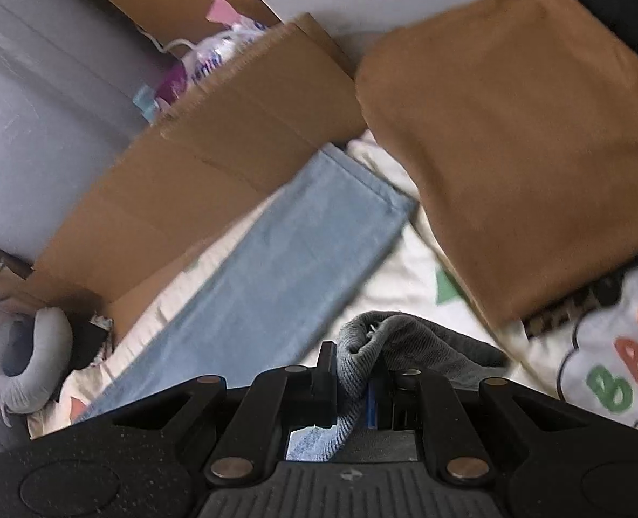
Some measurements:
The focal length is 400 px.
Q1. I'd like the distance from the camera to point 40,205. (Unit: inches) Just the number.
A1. 23.7

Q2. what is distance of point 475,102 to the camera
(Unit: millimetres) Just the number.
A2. 295

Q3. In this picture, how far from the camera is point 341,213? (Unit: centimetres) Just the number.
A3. 47.8

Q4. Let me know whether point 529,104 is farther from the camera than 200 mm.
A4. Yes.

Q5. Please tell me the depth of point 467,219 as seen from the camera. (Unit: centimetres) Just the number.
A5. 29.0

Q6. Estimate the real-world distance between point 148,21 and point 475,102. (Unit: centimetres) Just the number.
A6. 62.7

